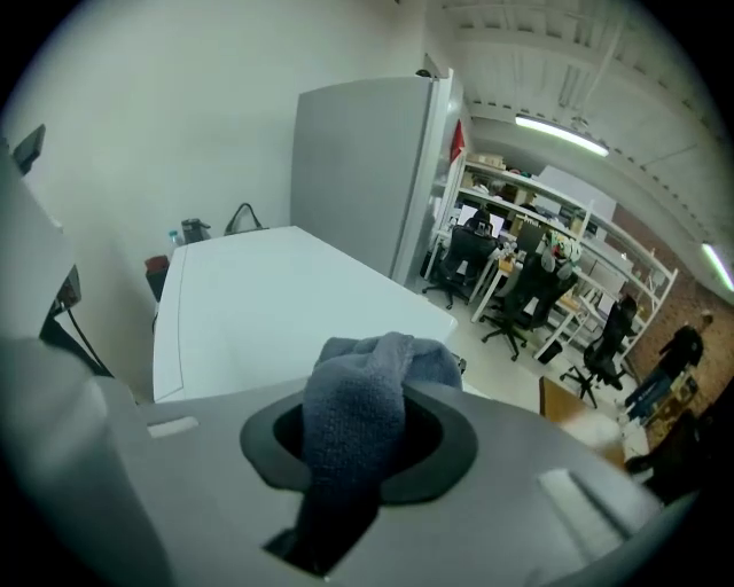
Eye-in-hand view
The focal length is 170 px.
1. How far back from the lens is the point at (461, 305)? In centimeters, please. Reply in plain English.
The depth of the point at (461, 305) is 209.0 cm.
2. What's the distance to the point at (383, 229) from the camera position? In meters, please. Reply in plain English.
The z-distance from the camera to the point at (383, 229) is 0.532 m.
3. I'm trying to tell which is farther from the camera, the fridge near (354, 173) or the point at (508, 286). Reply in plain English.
Between the point at (508, 286) and the fridge near (354, 173), the one that lies farther from the camera is the point at (508, 286).
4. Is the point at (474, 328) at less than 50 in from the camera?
no
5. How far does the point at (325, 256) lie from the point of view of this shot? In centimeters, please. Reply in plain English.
In this image, the depth of the point at (325, 256) is roughly 28.0 cm.
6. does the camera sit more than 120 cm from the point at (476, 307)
yes
